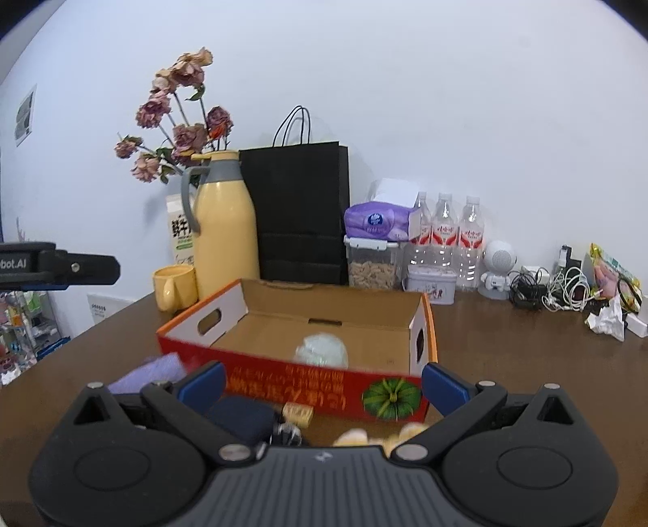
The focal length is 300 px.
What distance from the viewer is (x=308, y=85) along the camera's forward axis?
0.625m

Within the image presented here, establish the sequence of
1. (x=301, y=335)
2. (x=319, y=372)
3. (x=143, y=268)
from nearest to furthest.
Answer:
(x=319, y=372)
(x=301, y=335)
(x=143, y=268)

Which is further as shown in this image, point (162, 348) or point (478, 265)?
point (478, 265)

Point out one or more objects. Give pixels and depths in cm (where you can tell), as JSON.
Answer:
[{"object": "clear lidded canister", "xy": [373, 264]}, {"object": "lilac cloth", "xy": [148, 373]}, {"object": "dark blue pouch", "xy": [241, 418], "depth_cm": 25.6}, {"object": "orange cardboard box", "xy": [259, 375], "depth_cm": 31.0}, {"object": "small tan block", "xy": [299, 414], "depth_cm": 29.7}, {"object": "table", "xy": [506, 349], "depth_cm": 42.0}]

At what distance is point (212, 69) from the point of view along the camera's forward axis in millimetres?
656

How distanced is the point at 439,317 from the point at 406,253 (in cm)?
18.7

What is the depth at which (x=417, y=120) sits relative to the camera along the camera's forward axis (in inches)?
23.47

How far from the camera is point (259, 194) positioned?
0.652 meters

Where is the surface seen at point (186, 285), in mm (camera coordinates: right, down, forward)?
(-285, -15, 575)

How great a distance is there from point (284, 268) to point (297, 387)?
1.372 feet

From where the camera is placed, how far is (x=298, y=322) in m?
0.525

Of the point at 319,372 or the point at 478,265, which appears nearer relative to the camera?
the point at 319,372

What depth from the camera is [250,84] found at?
65.5 cm

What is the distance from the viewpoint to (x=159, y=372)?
0.868ft

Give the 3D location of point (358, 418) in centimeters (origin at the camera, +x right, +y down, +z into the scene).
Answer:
(3.5, 13.4, 30.2)

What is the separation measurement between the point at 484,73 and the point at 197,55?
634 mm

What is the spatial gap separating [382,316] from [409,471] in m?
0.450

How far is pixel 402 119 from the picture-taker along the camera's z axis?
604 millimetres
